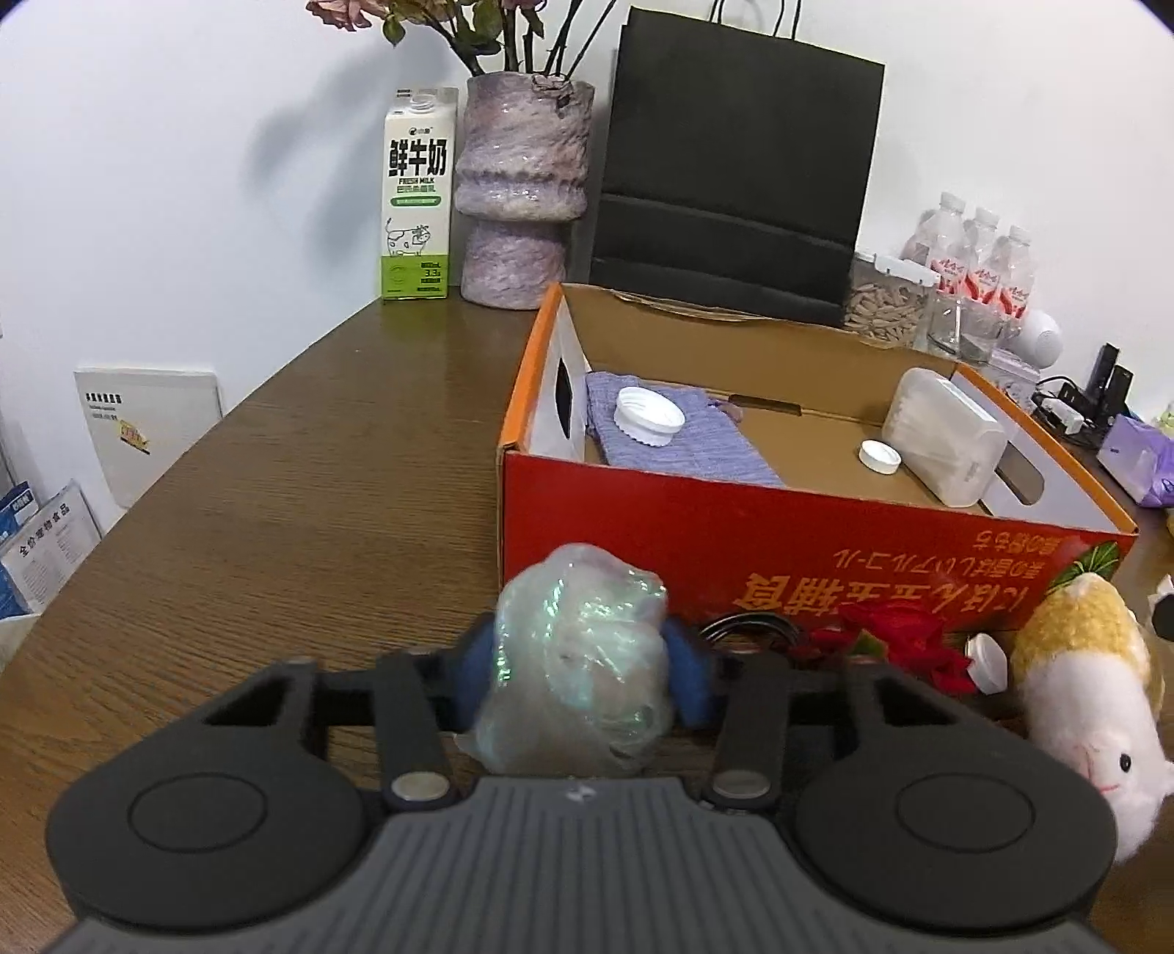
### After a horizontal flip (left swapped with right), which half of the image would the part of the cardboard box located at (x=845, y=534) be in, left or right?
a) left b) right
a)

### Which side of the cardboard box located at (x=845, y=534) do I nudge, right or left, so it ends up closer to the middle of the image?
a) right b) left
a)

